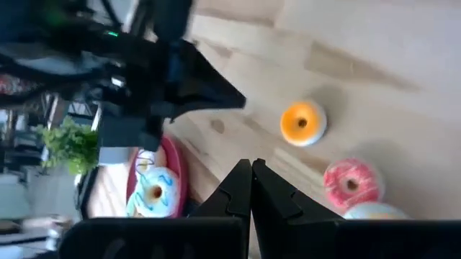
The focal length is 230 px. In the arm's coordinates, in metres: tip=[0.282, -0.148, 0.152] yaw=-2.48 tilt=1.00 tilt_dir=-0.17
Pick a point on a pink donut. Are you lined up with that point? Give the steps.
Pink donut: at (349, 183)
Spot straight below the gripper: (359, 188)
Offset right in the picture ≈ -0.007 m
Offset up in the picture ≈ 0.006 m
Picture right, in the arm's axes = (cos(yaw), sin(yaw)) = (cos(-2.48), sin(-2.48)) = (-0.789, -0.614)
Picture up, in the arm's axes = (-sin(yaw), cos(yaw)) = (0.614, -0.789)
Move = offset right × picture right + offset up × picture up = -0.007 × (-0.789, -0.614) + 0.006 × (0.614, -0.789) = (0.009, 0.000) m
Target = tip + move = (0.282, -0.148) + (0.009, 0.000) = (0.291, -0.148) m
Distance to move = √(0.009² + 0.000²) = 0.009 m
Lined up (within 0.02 m)? 0.009 < 0.02, so yes
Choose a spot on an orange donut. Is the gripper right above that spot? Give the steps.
Orange donut: at (302, 123)
Spot straight below the gripper: (359, 188)
Offset right in the picture ≈ -0.045 m
Offset up in the picture ≈ 0.072 m
Picture right, in the arm's axes = (cos(yaw), sin(yaw)) = (cos(-2.48), sin(-2.48)) = (-0.789, -0.614)
Picture up, in the arm's axes = (-sin(yaw), cos(yaw)) = (0.614, -0.789)
Move = offset right × picture right + offset up × picture up = -0.045 × (-0.789, -0.614) + 0.072 × (0.614, -0.789) = (0.080, -0.029) m
Target = tip + move = (0.282, -0.148) + (0.080, -0.029) = (0.362, -0.177) m
Distance to move = √(0.080² + (-0.029)²) = 0.085 m
Lined up (within 0.02 m)? 0.085 ≥ 0.02, so no
